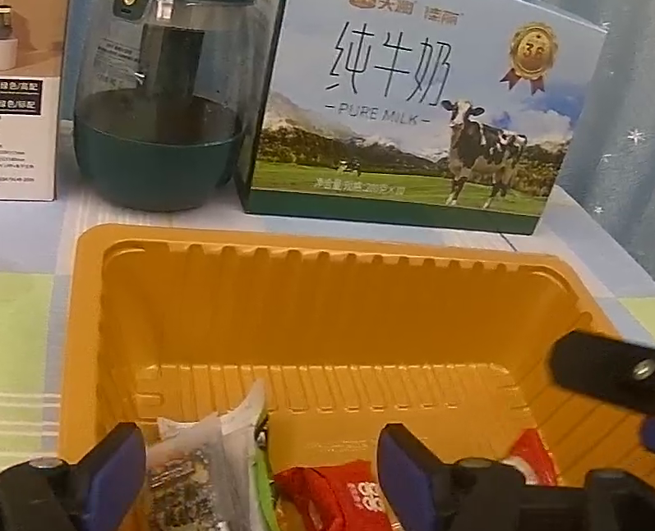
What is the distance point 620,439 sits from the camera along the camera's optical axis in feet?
0.93

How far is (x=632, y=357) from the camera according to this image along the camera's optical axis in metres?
0.15

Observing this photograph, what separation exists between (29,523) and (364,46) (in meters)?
0.40

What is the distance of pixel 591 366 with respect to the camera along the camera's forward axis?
6.35 inches

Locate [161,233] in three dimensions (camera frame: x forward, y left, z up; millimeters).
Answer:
(275, 76, 15)

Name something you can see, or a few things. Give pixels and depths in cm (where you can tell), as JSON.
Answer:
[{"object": "dark green glass jar", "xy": [169, 88]}, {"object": "clear nut-bar packet", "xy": [198, 506]}, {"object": "blue milk carton", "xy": [418, 88], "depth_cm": 44.5}, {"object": "orange plastic tray", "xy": [328, 301], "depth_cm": 31.1}, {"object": "red snack packet", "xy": [344, 519], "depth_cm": 22.3}]

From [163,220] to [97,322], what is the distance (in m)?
0.21

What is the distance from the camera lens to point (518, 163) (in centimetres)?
50.8

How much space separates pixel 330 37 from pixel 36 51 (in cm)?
19.8

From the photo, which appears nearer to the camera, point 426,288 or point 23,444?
point 23,444

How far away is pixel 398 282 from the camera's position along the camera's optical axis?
0.32m

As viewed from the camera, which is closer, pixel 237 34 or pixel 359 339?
pixel 359 339

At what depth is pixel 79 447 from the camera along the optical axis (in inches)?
6.94

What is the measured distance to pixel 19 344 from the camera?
0.29 m

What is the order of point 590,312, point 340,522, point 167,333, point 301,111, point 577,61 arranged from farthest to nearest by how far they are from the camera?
point 577,61 > point 301,111 > point 590,312 > point 167,333 > point 340,522

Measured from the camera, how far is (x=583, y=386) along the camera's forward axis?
0.16 metres

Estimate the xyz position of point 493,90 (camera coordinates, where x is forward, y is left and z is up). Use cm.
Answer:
(46.2, -13.3, 13.8)

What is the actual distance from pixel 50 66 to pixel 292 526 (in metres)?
0.32
